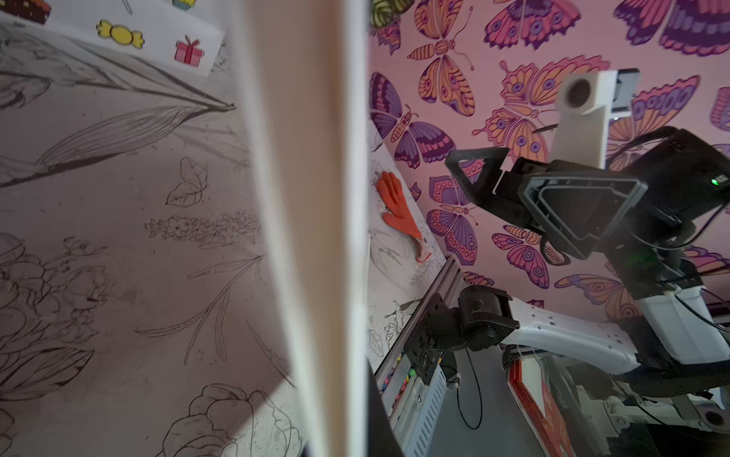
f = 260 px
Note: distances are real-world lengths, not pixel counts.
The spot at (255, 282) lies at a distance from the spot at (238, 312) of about 0.04 meters.
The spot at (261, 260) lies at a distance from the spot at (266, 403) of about 0.14 meters.
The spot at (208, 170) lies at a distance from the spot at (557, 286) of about 0.78 meters.
